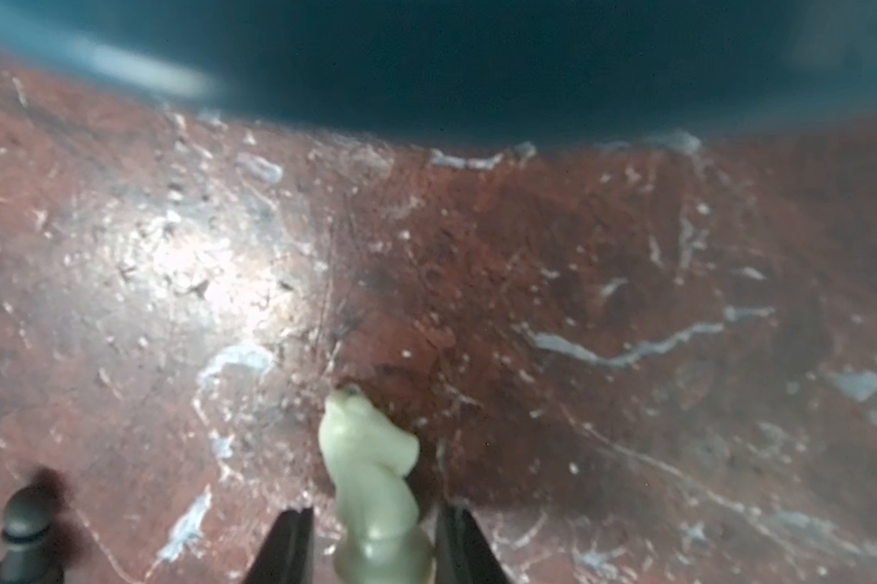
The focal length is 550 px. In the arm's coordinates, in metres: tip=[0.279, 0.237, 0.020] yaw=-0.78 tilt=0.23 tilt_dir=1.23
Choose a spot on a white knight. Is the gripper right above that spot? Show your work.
White knight: pixel (378, 504)
Where the gripper would land: (375, 523)
Offset right in the image ≈ 0.000 m
Offset up in the image ≈ 0.003 m
Image right, in the arm's axes = (cos(yaw), sin(yaw)) = (cos(-0.78), sin(-0.78)) = (0.711, -0.703)
Image up, in the arm's axes = (-sin(yaw), cos(yaw)) = (0.703, 0.711)
Move = offset right × image right + offset up × image up = 0.000 × (0.711, -0.703) + 0.003 × (0.703, 0.711) = (0.002, 0.002) m
New position = tip + move = (0.279, 0.237) + (0.002, 0.002) = (0.281, 0.239) m
Distance to move = √(0.002² + 0.002²) = 0.003 m
Lined up (within 0.02 m)? 0.003 < 0.02, so yes
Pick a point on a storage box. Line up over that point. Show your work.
Storage box: pixel (365, 23)
Where the gripper would land: (375, 523)
Offset right in the image ≈ -0.002 m
Offset up in the image ≈ 0.079 m
Image right, in the arm's axes = (cos(yaw), sin(yaw)) = (cos(-0.78), sin(-0.78)) = (0.711, -0.703)
Image up, in the arm's axes = (-sin(yaw), cos(yaw)) = (0.703, 0.711)
Move = offset right × image right + offset up × image up = -0.002 × (0.711, -0.703) + 0.079 × (0.703, 0.711) = (0.054, 0.058) m
New position = tip + move = (0.279, 0.237) + (0.054, 0.058) = (0.333, 0.295) m
Distance to move = √(0.054² + 0.058²) = 0.079 m
Lined up before moving (within 0.02 m)? 0.079 ≥ 0.02, so no
